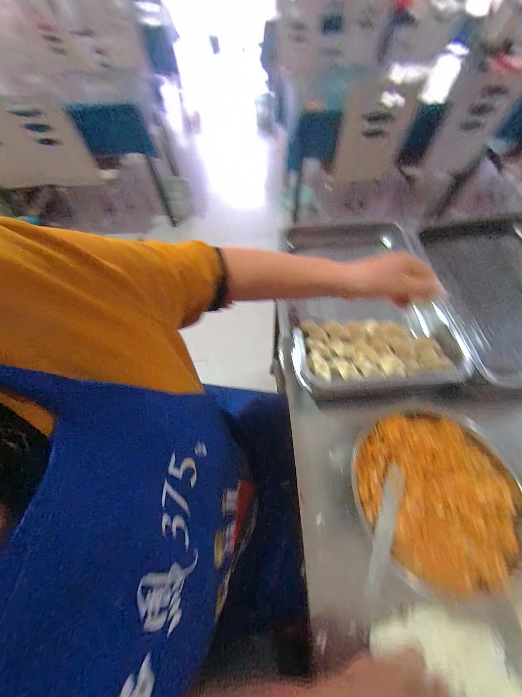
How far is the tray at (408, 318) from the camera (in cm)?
45.0
